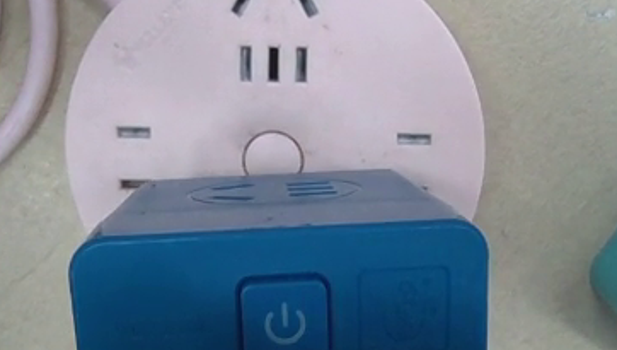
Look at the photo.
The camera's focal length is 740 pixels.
Operator: What distance is there between the spot at pixel (213, 43) and the spot at pixel (547, 154)?
(A) 0.10 meters
(B) 0.20 meters
Robot: (A)
Operator: The spot at pixel (4, 340) to the spot at pixel (92, 116), how far?
(A) 0.04 meters
(B) 0.06 meters
(C) 0.09 meters
(D) 0.03 meters
Robot: (C)
Operator: Report the depth value at the spot at pixel (285, 130).
(A) 0.41 meters
(B) 0.18 meters
(C) 0.27 meters
(D) 0.11 meters
Robot: (B)
Operator: Which is farther away in this picture, the spot at pixel (213, 43) or the spot at pixel (547, 154)?
(A) the spot at pixel (213, 43)
(B) the spot at pixel (547, 154)
Robot: (B)
Operator: Is it the spot at pixel (299, 5) or the spot at pixel (4, 340) that's farther from the camera?
(A) the spot at pixel (4, 340)
(B) the spot at pixel (299, 5)
Robot: (A)
Operator: What's nearer the camera in this picture, the spot at pixel (394, 215) or the spot at pixel (92, 116)?
(A) the spot at pixel (92, 116)
(B) the spot at pixel (394, 215)
Robot: (B)
Operator: From the spot at pixel (299, 5), how far is the spot at pixel (285, 130)?
(A) 0.20 meters
(B) 0.10 meters
(C) 0.05 meters
(D) 0.03 meters
Robot: (D)
